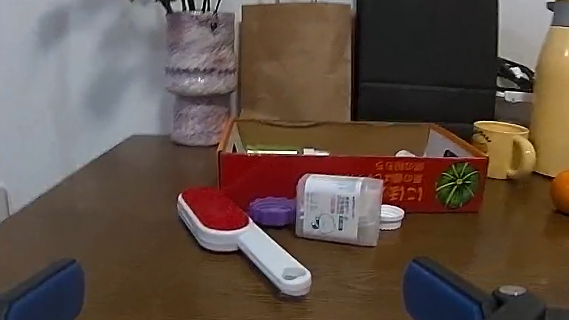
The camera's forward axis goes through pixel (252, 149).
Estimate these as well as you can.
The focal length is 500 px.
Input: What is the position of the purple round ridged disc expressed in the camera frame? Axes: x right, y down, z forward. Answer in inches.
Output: (1.0, 3.0, 20.8)
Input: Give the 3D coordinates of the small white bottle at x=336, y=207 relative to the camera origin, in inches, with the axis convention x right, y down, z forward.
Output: (3.5, 2.6, 18.9)
